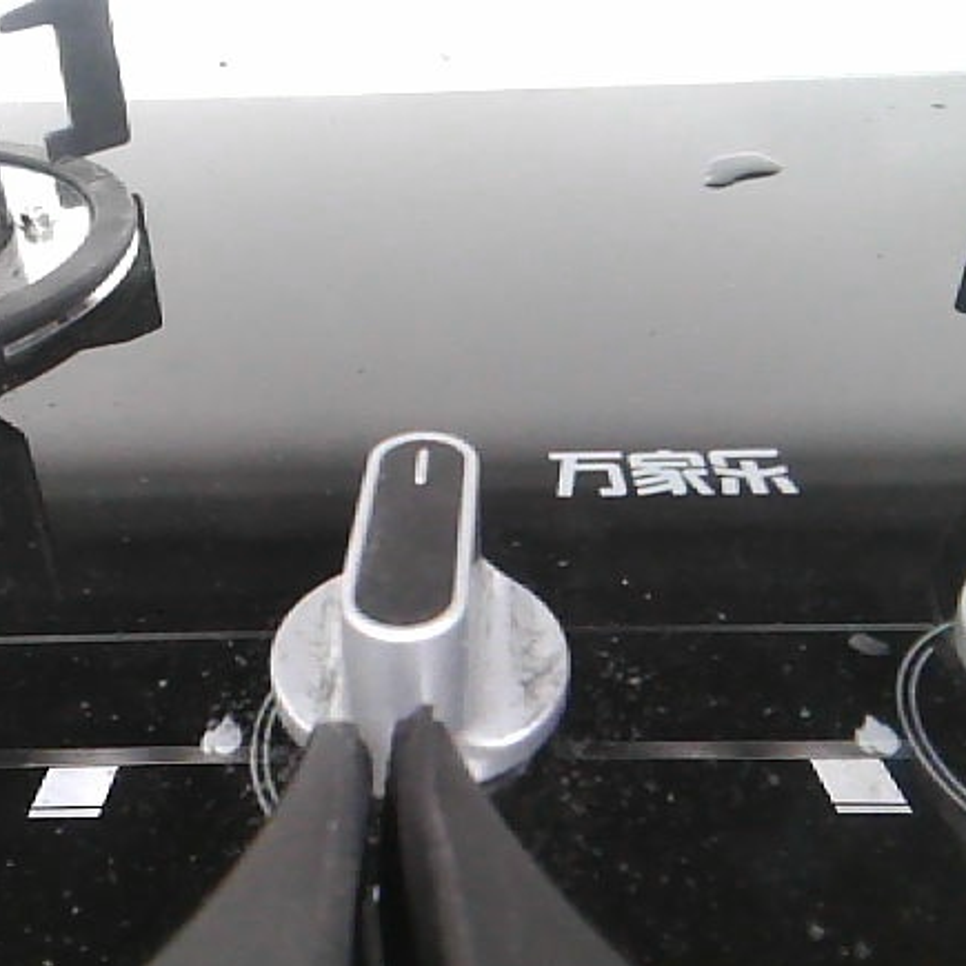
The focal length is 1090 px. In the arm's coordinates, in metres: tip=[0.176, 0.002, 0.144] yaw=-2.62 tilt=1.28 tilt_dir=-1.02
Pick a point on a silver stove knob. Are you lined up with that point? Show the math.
Silver stove knob: at (423, 596)
Spot straight below the gripper: (388, 963)
Offset right in the image ≈ 0.006 m
Offset up in the image ≈ 0.024 m
Image right, in the arm's axes = (cos(yaw), sin(yaw)) = (cos(-2.62), sin(-2.62)) = (-0.867, -0.498)
Image up, in the arm's axes = (-sin(yaw), cos(yaw)) = (0.498, -0.867)
Move = offset right × image right + offset up × image up = 0.006 × (-0.867, -0.498) + 0.024 × (0.498, -0.867) = (0.007, -0.024) m
New position = tip + move = (0.176, 0.002) + (0.007, -0.024) = (0.183, -0.022) m
Distance to move = √(0.007² + (-0.024)²) = 0.025 m
Lined up (within 0.02 m)? 0.025 ≥ 0.02, so no
